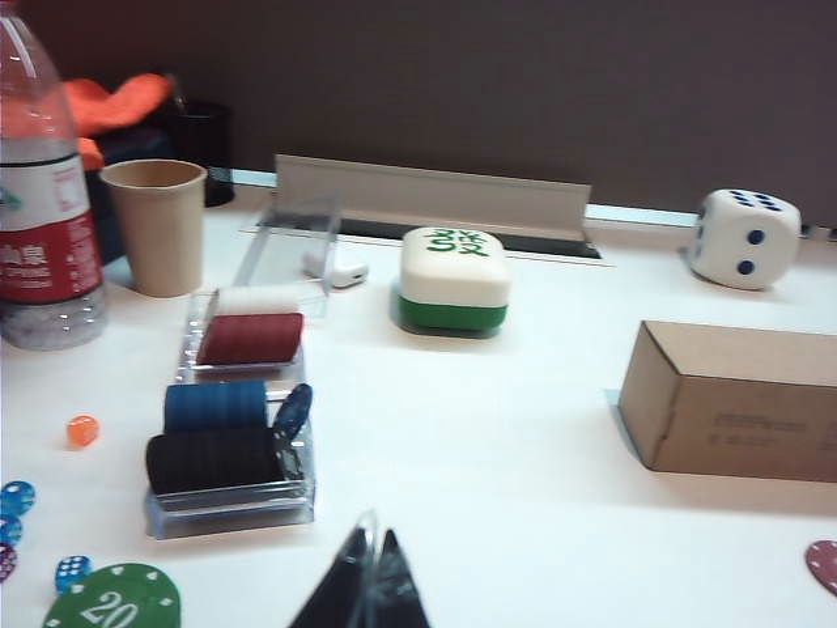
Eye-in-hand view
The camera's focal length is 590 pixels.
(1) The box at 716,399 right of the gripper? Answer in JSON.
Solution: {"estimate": true}
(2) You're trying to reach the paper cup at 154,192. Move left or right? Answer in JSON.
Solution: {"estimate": "left"}
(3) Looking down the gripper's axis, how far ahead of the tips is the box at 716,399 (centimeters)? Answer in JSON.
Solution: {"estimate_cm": 20.3}
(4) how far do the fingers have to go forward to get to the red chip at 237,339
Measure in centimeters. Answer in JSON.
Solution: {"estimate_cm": 25.9}
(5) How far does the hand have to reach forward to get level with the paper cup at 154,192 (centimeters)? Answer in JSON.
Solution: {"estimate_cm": 35.4}
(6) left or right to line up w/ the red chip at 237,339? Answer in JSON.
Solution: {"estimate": "left"}
